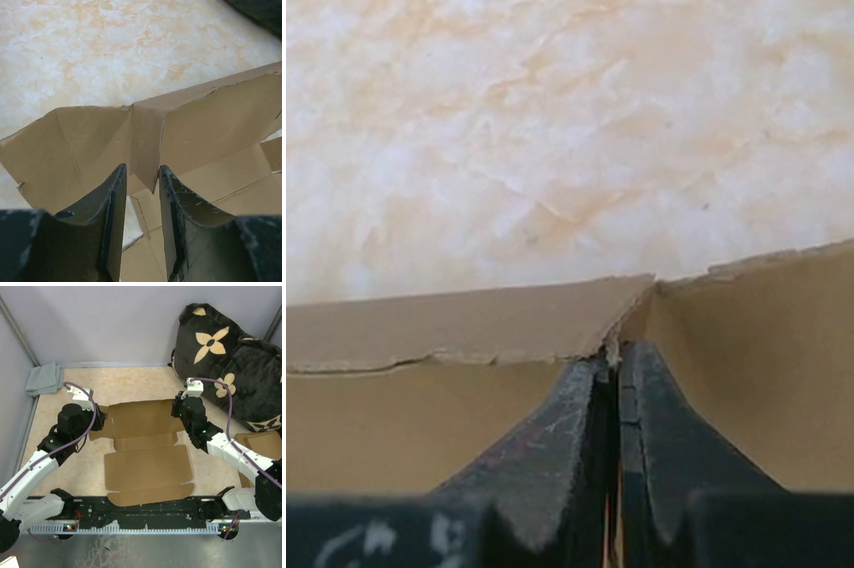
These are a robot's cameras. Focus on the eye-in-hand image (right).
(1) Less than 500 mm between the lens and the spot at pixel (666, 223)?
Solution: Yes
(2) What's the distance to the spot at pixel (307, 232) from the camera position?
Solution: 44.8 cm
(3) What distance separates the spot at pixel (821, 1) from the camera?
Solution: 39.8 cm
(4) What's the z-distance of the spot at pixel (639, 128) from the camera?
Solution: 40.4 cm
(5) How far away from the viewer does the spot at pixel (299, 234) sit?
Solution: 44.9 cm
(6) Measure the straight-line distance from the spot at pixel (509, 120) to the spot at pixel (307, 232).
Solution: 12.5 cm
